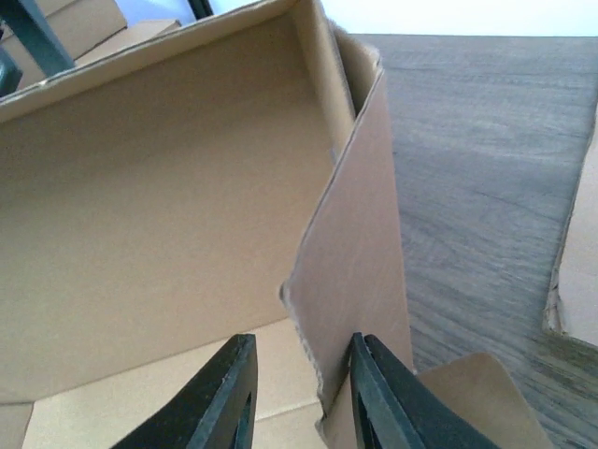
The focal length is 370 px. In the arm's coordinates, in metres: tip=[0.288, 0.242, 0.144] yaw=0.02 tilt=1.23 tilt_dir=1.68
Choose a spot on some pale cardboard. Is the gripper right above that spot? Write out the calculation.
Pale cardboard: at (572, 308)
Going straight down, the gripper lands: below the picture
Error right in the picture: about 0.115 m
Error up in the picture: about 0.059 m
Picture right, in the arm's axes = (cos(yaw), sin(yaw)) = (cos(0.02), sin(0.02)) = (1.000, 0.020)
Picture up, in the arm's axes = (-sin(yaw), cos(yaw)) = (-0.020, 1.000)
Move = error right * picture right + error up * picture up = 0.115 * (1.000, 0.020) + 0.059 * (-0.020, 1.000) = (0.114, 0.061) m
Target = tip + move = (0.288, 0.242) + (0.114, 0.061) = (0.402, 0.303) m
Length of the move = sqrt(0.114^2 + 0.061^2) = 0.129 m
Lined up (within 0.02 m)? 0.129 >= 0.02, so no
